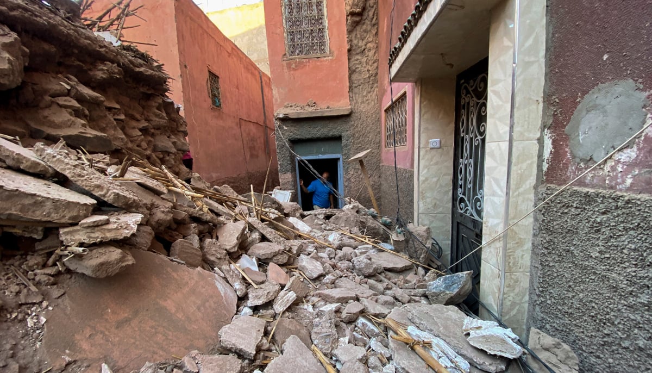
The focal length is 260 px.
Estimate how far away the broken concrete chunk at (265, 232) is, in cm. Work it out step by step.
Opposite edges: (247, 218), (285, 244)
Physical size ~ 46.0 cm
Apparent size = sqrt((285 - 247)**2 + (244 - 218)**2) = 46 px
Depth = focal length * physical size / apparent size = 260 * 46.0 / 46 = 260.0 cm
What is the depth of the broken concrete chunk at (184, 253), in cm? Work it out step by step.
Opposite edges: (171, 245), (202, 262)
Physical size ~ 26.0 cm
Apparent size = sqrt((202 - 171)**2 + (262 - 245)**2) = 35 px
Depth = focal length * physical size / apparent size = 260 * 26.0 / 35 = 193.1 cm
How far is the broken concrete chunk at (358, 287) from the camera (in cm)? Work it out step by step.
Opposite edges: (337, 280), (376, 295)
Physical size ~ 35.7 cm
Apparent size = sqrt((376 - 337)**2 + (295 - 280)**2) = 42 px
Depth = focal length * physical size / apparent size = 260 * 35.7 / 42 = 221.0 cm
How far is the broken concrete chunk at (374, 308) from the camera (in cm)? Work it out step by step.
Opposite edges: (359, 300), (388, 313)
Physical size ~ 23.3 cm
Apparent size = sqrt((388 - 359)**2 + (313 - 300)**2) = 32 px
Depth = focal length * physical size / apparent size = 260 * 23.3 / 32 = 189.3 cm
